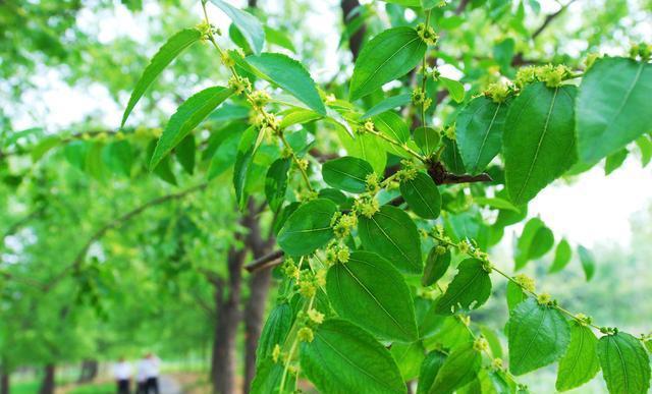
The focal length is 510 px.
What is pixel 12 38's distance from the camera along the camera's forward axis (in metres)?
5.53

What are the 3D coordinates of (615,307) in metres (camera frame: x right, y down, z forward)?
(16.47, 6.31, 28.95)

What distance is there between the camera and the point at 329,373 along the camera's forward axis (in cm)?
62

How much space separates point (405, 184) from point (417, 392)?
332mm

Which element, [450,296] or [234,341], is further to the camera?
[234,341]

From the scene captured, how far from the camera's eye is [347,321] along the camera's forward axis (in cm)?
64

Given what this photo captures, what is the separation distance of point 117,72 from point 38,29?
3.47 metres

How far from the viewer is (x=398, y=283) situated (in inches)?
26.4

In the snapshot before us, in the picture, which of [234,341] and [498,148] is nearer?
[498,148]

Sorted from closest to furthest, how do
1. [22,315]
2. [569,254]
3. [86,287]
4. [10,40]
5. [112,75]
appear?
[569,254]
[86,287]
[10,40]
[112,75]
[22,315]

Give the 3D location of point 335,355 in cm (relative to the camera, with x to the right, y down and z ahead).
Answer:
(1, 19, 62)

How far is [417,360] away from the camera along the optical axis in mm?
948

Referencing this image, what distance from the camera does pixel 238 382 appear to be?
2116 centimetres

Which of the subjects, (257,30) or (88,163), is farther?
(88,163)

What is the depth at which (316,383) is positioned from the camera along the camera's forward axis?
61 cm

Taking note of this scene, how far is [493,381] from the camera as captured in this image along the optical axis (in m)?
0.81

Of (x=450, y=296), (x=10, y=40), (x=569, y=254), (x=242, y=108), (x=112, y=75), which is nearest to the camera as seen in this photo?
(x=450, y=296)

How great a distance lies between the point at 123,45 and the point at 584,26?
26.9 feet

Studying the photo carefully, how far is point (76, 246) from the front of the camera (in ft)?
49.7

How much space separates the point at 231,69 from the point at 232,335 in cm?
942

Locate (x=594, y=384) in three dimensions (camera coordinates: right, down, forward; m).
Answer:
(6.78, 4.73, 12.86)

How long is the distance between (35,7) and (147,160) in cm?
453

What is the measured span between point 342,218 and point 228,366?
8942 mm
